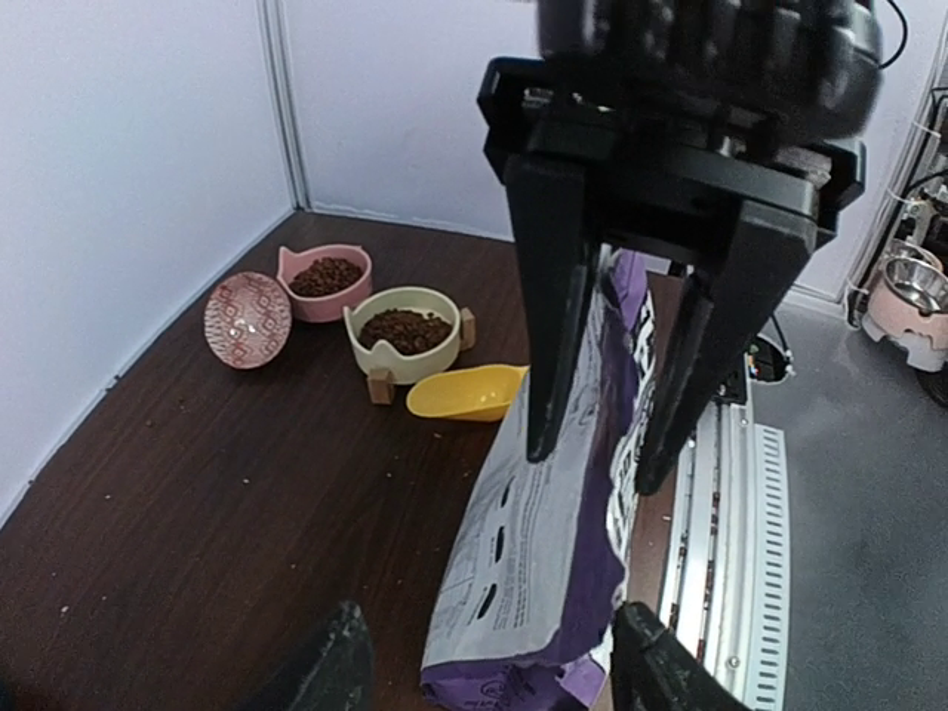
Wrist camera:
- the purple puppy-food bag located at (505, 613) forward distance from tips along the gripper's pointing direction: 56 millimetres.
- the yellow scoop forward distance from tips along the gripper's pointing direction: 374 millimetres.
- sideways alignment to the purple puppy-food bag: Right 5 millimetres.
- the yellow scoop left-right relation to gripper: Left.
